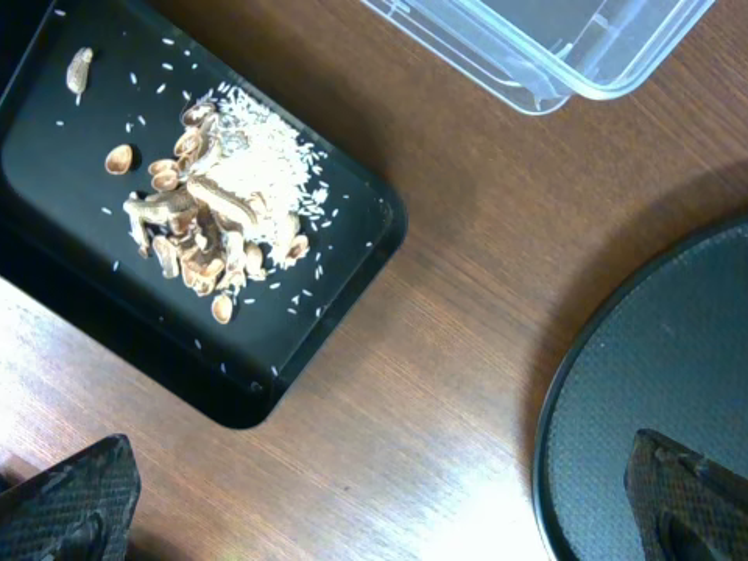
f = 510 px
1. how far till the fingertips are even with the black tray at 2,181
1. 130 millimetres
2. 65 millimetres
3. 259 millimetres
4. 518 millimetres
3
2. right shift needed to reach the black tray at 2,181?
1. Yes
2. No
2
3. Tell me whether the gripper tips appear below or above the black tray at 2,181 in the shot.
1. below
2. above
1
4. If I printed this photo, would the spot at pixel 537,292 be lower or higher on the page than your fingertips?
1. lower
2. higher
2
